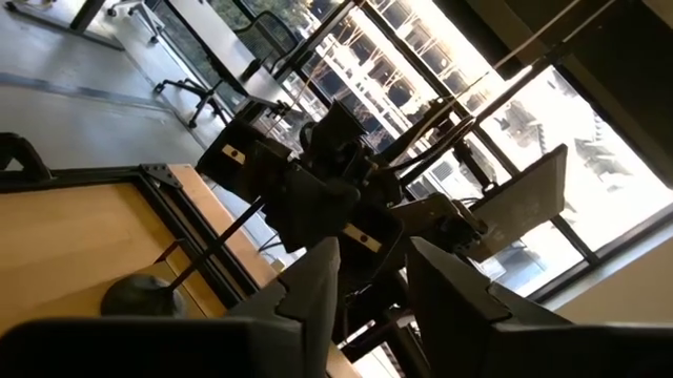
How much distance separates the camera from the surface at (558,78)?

roughly 10.5 ft

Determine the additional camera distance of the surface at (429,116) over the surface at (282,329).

roughly 3.3 ft

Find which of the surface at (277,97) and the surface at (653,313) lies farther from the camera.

the surface at (653,313)

